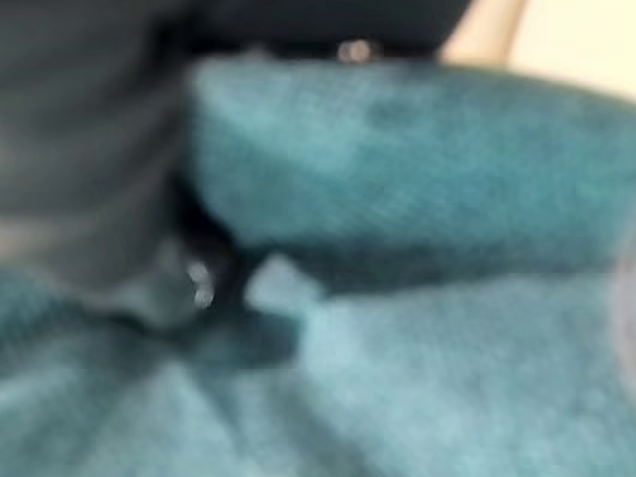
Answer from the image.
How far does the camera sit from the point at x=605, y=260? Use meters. The z-distance from the camera to the point at x=605, y=260 is 0.105 m.
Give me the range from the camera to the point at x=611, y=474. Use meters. The point at x=611, y=474 is at a depth of 0.088 m.
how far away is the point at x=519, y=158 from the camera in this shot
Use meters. The depth of the point at x=519, y=158 is 0.092 m.
